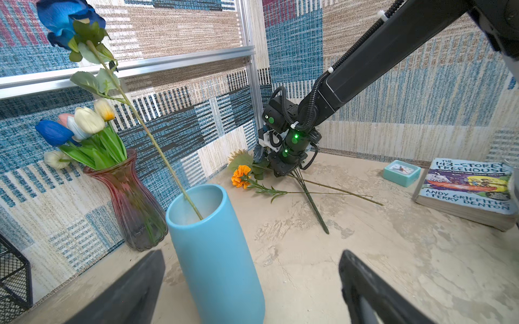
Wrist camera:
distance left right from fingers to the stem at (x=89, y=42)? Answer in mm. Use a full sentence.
Compared with the fingertips, the stem at (x=89, y=42) sits off to the side by 215 mm left.
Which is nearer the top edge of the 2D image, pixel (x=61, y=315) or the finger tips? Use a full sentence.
The finger tips are nearer the top of the 2D image than pixel (x=61, y=315).
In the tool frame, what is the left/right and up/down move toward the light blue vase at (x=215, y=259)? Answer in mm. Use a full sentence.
To center the light blue vase at (x=215, y=259) on the tool axis, the gripper moves 34 mm left and 90 mm down.
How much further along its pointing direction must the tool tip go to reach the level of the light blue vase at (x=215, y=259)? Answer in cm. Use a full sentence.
Ignoring sideways offset, the light blue vase at (x=215, y=259) is ahead of the fingertips along the approach axis by 6.6 cm.
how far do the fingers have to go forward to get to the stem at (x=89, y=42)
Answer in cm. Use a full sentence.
Depth-wise, along the approach, the stem at (x=89, y=42) lies in front of the fingers by 22.9 cm.
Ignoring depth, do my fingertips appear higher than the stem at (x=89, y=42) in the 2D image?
No.
